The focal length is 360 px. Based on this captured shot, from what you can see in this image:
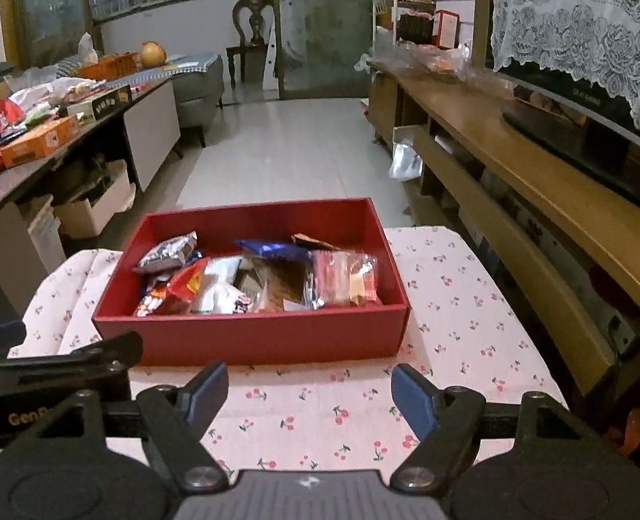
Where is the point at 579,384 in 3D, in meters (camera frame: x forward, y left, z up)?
(0.304, -0.284, -0.128)

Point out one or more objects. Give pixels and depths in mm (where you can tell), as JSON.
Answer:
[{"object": "clear red pack", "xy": [342, 278]}, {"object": "red open box", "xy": [257, 336], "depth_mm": 303}, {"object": "cherry-print cloth", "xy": [452, 317], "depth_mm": 381}]

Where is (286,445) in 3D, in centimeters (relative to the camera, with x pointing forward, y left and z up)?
(26.9, 2.7, -15.1)

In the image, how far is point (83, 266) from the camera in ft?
1.40

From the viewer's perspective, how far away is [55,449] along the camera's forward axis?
4.9 centimetres

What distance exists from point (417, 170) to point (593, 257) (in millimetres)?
731

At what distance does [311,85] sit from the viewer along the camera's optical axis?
258.2 cm

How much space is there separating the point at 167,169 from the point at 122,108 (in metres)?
0.62

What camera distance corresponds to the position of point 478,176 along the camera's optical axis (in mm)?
594

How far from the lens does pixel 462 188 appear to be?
61.0 cm

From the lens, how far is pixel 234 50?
10.107 ft

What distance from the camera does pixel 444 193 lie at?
34.91 inches

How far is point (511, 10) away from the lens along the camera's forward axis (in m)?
0.61

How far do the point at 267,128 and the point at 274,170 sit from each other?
24.48 inches

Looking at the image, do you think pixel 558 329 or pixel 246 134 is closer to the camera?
pixel 558 329

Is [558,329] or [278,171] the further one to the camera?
[278,171]

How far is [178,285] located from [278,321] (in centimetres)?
12.4

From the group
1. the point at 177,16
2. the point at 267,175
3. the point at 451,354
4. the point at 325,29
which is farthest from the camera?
the point at 177,16
